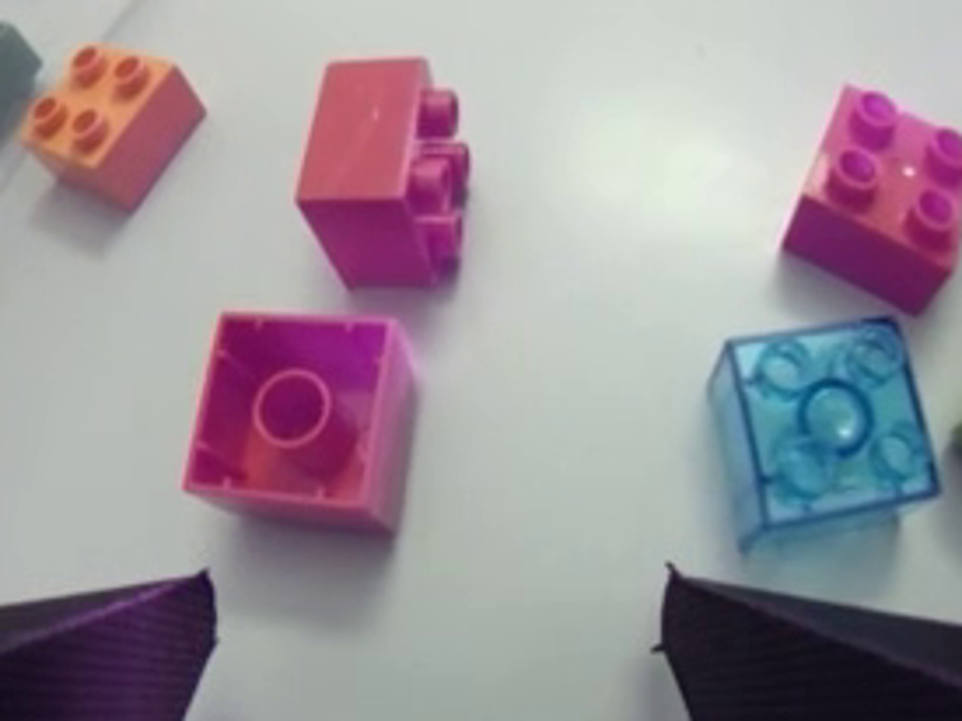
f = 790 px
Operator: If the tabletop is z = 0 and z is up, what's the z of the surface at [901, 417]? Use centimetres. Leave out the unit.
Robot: 1.8
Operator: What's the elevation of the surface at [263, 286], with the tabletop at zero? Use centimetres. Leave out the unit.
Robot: 0.0
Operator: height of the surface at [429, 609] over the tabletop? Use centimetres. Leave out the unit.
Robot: 0.0
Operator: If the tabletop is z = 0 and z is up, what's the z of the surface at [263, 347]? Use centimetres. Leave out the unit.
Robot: 1.9
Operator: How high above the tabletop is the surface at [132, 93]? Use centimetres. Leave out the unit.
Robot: 2.0
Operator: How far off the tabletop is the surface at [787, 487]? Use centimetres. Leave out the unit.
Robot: 1.9
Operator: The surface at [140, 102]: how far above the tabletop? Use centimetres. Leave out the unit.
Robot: 1.9
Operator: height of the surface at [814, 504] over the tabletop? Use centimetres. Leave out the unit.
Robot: 1.8
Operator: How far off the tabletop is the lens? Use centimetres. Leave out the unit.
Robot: 13.5
